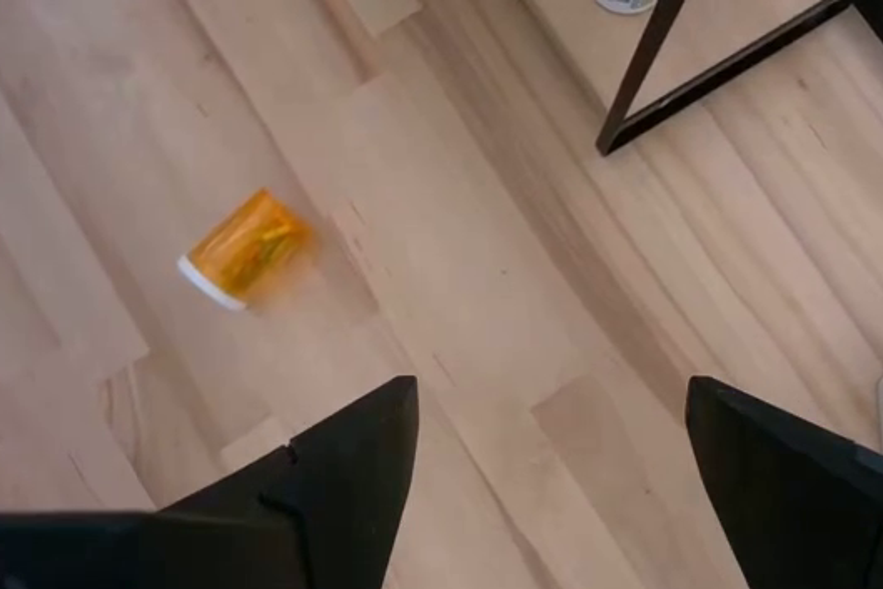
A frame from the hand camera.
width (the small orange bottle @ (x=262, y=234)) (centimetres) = 3.8
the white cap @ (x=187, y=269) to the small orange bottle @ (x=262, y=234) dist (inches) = 1.8
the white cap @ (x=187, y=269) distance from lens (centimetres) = 30.9
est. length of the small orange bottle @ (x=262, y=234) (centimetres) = 6.8
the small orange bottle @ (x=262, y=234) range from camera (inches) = 12.8
